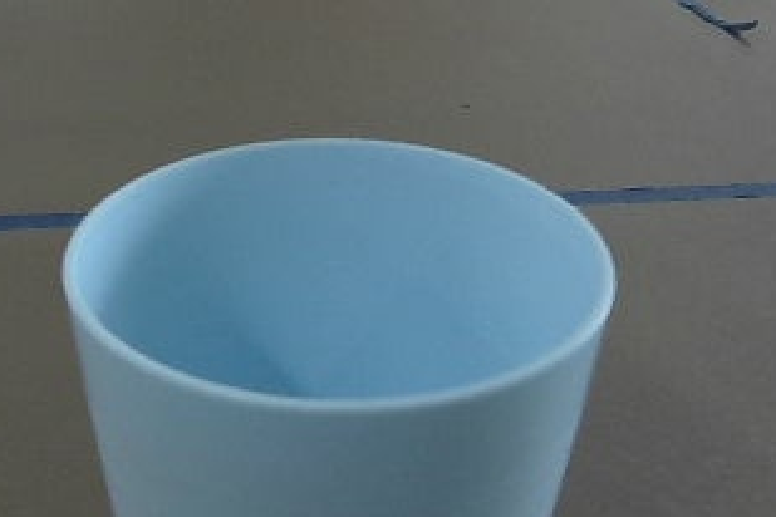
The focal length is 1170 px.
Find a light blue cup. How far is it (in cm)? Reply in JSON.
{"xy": [337, 335], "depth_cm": 20.7}
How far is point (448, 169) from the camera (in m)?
0.195
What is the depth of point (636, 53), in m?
0.508
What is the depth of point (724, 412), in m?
0.272
